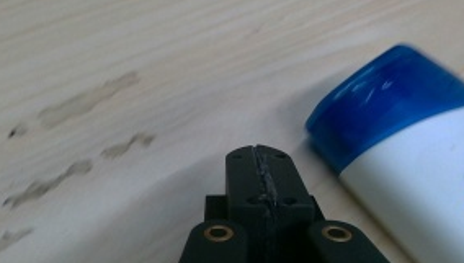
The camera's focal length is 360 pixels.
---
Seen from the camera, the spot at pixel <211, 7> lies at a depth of 158mm.
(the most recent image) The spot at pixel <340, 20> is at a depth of 163mm.
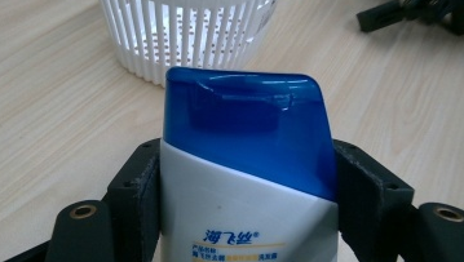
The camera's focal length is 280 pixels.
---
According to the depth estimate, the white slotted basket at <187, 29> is 173mm from the camera.
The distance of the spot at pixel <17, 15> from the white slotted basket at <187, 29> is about 182mm.
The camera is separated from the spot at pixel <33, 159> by 182mm.
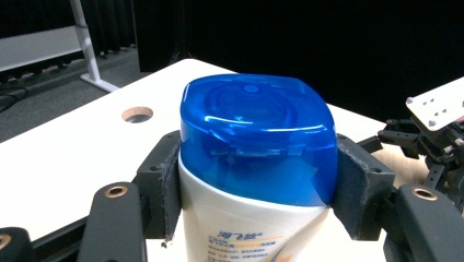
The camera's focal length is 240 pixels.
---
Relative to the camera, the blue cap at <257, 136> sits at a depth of 65mm.
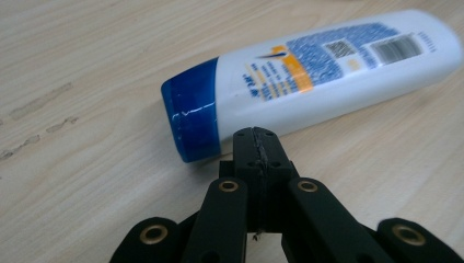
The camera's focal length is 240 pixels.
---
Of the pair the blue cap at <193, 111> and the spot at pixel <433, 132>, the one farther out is the spot at pixel <433, 132>.
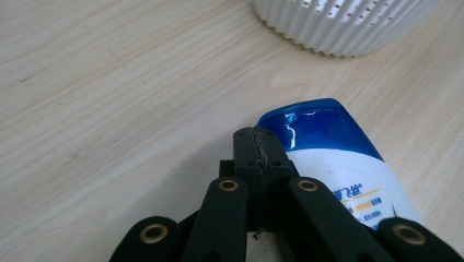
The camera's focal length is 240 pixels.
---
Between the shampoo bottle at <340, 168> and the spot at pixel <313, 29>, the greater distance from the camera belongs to the spot at pixel <313, 29>.
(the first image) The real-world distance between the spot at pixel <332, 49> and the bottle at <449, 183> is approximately 73mm.
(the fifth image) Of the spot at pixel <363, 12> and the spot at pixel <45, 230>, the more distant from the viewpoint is the spot at pixel <363, 12>.
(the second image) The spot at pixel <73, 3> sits 263mm from the camera.
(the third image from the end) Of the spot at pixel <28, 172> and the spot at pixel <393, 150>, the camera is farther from the spot at pixel <393, 150>.
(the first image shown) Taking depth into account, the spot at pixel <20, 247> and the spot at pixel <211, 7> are 119mm apart.
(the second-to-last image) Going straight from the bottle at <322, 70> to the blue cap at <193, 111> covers 69mm.
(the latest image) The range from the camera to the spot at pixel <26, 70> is 137mm.
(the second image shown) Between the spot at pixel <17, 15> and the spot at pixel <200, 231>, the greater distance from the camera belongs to the spot at pixel <17, 15>.
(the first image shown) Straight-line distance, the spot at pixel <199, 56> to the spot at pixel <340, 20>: 66mm.
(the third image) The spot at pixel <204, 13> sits 1171mm from the camera.
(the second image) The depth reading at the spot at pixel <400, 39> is 326mm.
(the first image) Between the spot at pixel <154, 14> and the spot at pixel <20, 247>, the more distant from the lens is the spot at pixel <154, 14>.
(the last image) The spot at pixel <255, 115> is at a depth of 141mm.
